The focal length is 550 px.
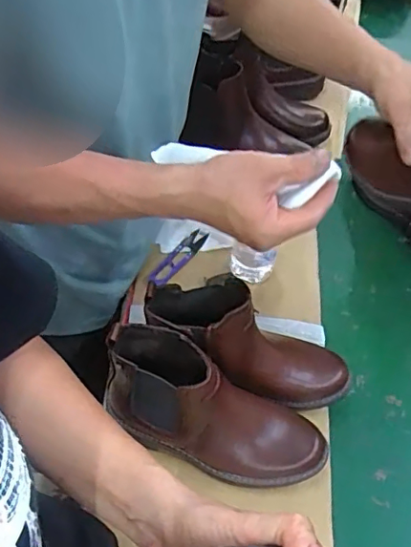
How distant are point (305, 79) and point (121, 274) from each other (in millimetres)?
484

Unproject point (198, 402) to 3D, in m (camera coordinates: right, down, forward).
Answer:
(-0.007, 0.120, 0.491)

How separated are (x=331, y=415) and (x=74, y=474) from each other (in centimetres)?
38.6

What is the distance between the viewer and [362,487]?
606 mm

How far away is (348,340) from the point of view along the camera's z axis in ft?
2.36

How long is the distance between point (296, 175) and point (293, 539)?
289mm

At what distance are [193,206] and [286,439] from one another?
269 mm

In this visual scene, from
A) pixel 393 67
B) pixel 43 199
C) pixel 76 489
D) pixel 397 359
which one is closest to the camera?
pixel 76 489

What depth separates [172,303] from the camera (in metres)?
0.55

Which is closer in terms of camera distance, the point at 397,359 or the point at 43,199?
the point at 43,199

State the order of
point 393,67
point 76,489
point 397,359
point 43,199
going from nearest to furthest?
point 76,489 → point 43,199 → point 393,67 → point 397,359

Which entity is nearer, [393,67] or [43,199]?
[43,199]

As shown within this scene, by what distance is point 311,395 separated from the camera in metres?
0.60

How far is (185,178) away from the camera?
1.473 ft

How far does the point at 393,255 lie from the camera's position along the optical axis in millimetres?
847

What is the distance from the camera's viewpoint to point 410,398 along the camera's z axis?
67.1 cm

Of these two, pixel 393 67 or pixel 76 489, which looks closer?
pixel 76 489

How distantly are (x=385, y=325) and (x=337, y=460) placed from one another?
205 mm

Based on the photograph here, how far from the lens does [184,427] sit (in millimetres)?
514

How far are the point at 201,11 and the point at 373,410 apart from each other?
49.9 centimetres

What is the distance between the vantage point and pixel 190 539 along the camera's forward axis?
31.0 centimetres

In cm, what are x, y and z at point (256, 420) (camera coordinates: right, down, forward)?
(5.3, 15.5, 55.4)

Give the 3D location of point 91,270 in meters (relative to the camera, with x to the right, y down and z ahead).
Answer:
(-0.134, -0.001, 0.640)
